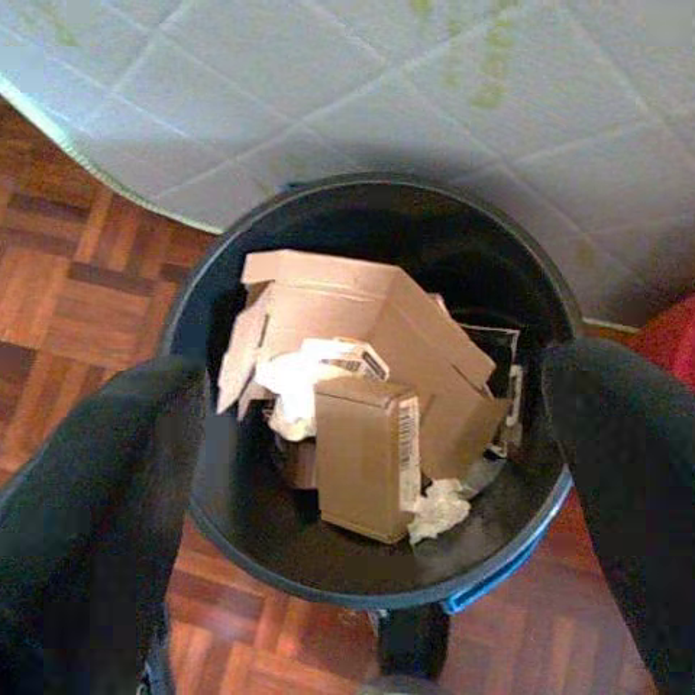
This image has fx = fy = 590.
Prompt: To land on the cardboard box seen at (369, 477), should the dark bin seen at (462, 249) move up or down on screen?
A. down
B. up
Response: A.

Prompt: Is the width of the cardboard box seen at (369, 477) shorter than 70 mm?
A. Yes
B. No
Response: B.

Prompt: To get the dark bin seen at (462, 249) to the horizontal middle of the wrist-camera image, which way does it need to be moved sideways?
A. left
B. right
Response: A.

